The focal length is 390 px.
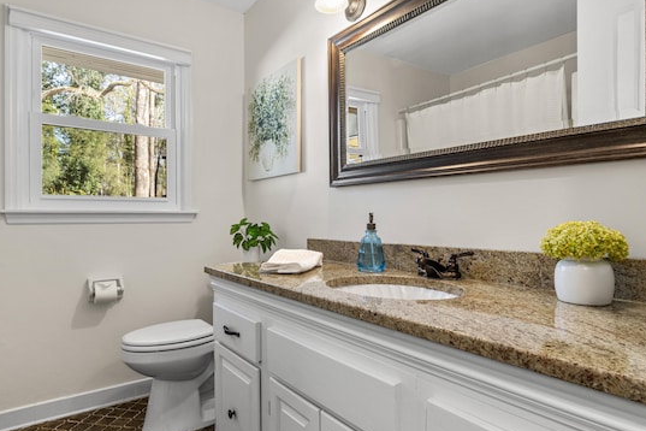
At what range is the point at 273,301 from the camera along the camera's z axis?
49.8 inches

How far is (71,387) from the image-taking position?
6.95ft

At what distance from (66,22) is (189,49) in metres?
0.67

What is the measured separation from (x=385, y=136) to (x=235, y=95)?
147 centimetres

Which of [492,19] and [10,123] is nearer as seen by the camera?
[492,19]

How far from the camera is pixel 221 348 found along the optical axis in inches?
63.7

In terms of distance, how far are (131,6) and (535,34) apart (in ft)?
7.36

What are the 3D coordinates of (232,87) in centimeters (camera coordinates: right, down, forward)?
(-63, -89, 270)

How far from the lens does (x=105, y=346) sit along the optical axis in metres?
2.21

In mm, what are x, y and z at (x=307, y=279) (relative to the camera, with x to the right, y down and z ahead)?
(-55, 221, 1322)

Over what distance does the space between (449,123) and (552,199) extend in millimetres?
444

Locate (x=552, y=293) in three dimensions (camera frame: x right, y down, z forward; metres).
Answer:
(0.63, 0.21, 1.06)

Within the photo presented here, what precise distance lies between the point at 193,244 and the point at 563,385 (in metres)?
2.30

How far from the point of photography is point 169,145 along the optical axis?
98.1 inches

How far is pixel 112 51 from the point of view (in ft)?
7.55

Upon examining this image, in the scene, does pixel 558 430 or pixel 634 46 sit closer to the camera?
pixel 558 430

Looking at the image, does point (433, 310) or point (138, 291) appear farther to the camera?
point (138, 291)

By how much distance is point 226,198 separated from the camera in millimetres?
2670

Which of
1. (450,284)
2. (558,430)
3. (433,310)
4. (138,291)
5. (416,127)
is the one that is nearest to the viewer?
(558,430)

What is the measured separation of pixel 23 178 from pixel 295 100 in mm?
1499

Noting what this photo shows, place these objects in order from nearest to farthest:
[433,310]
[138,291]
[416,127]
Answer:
[433,310] < [416,127] < [138,291]

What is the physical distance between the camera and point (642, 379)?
0.48 meters

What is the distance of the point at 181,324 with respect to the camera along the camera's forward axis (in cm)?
210
